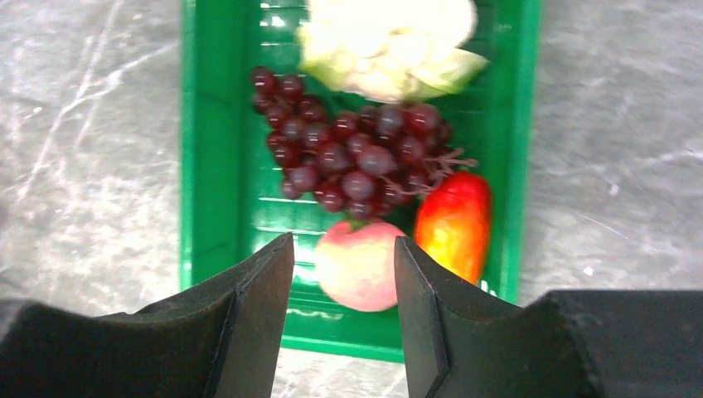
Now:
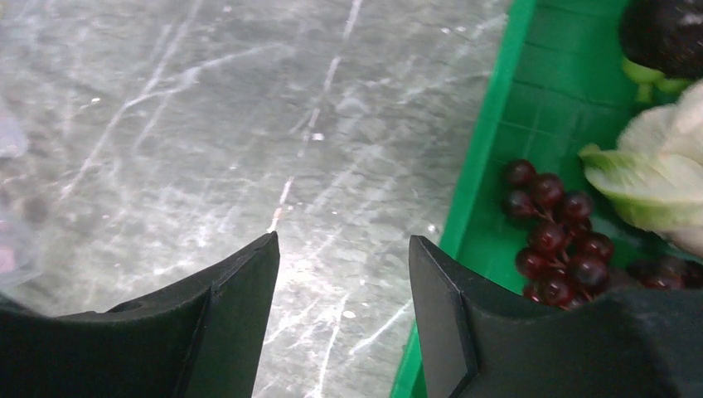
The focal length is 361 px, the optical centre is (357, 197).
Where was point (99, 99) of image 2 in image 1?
[40, 108]
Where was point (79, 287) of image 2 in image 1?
[44, 276]
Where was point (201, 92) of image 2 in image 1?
[126, 91]
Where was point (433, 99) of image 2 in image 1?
hidden
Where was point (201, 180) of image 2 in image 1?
[135, 167]
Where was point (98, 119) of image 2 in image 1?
[41, 126]
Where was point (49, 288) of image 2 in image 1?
[18, 281]
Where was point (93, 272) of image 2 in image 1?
[54, 261]
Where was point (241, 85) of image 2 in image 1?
[158, 80]
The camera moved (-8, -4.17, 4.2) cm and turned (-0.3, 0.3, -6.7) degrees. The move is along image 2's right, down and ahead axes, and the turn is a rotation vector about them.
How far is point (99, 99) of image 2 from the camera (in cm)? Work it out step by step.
In image 1: (40, 108)
Lens distortion: small
Corrected for the turn = (40, 108) rotated by (0.3, -0.3, 6.7) degrees = (49, 69)
Disparity in x = 49 - 99 = -50 px
Pixels from centre = 49 - 357 = -308 px
Depth = (focal length × move right - pixels from centre × move ahead) / disparity = (361 × (-8) - (-308) × 4.2) / (-50) = (-2888 - (-1293.6)) / (-50) = -1594.4 / (-50) = 31.9 cm
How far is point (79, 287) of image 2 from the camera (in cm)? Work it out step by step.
In image 1: (44, 276)
Lens distortion: small
Corrected for the turn = (44, 276) rotated by (0.3, -0.3, 6.7) degrees = (34, 237)
Disparity in y = 237 - 287 = -50 px
Pixels from centre = 237 - 197 = 40 px
Depth = (focal length × move down - pixels from centre × move ahead) / disparity = (361 × (-4.17) - 40 × 4.2) / (-50) = (-1505.37 - 168) / (-50) = -1673.37 / (-50) = 33.5 cm
